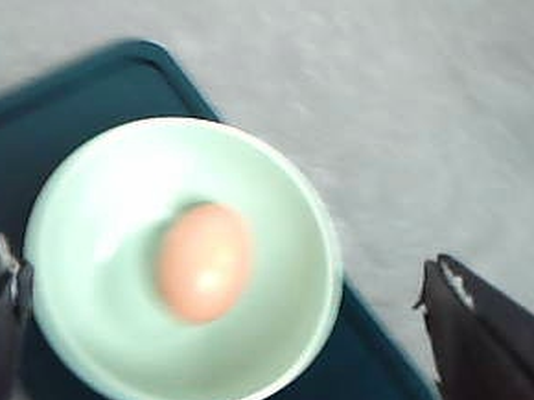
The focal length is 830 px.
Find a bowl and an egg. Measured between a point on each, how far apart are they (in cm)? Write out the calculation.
Bowl: at (104, 279), depth ≈ 41.0 cm
Egg: at (207, 260), depth ≈ 40.3 cm
Offset across the image ≈ 5.2 cm
Depth offset = 41.0 − 40.3 = 0.7 cm
Total distance = √(offset across the image² + depth offset²) = √(5.2² + 0.7²) = 5.2 cm
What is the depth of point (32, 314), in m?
0.399
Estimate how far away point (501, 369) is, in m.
0.097
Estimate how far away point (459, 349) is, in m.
0.110
